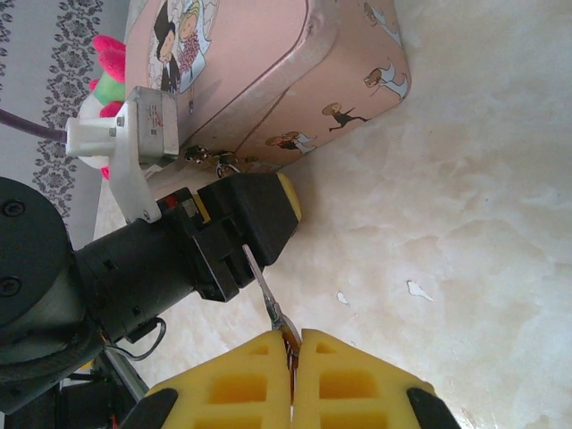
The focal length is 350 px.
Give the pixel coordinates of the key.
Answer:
(264, 286)

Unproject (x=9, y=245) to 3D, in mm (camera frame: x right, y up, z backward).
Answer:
(-85, -8, -106)

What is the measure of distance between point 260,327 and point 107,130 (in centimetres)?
18.2

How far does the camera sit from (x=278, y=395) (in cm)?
6.2

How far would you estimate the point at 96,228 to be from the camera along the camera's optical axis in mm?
678

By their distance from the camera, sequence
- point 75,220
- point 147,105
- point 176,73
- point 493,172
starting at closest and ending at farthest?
point 493,172 → point 147,105 → point 176,73 → point 75,220

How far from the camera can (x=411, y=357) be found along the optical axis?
0.190 meters

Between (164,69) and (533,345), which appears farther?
(164,69)

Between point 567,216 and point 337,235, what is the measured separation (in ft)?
0.407

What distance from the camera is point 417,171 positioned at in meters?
0.199

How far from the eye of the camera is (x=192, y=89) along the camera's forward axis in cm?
22.9

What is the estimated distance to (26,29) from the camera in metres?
0.630

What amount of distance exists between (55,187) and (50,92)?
0.181 metres

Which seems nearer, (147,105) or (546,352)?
(546,352)

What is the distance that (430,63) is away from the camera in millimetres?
200

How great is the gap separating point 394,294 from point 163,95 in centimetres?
17.7

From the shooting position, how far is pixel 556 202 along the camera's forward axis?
150mm

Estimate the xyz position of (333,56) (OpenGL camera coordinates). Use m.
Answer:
(0.022, 0.075, -0.162)
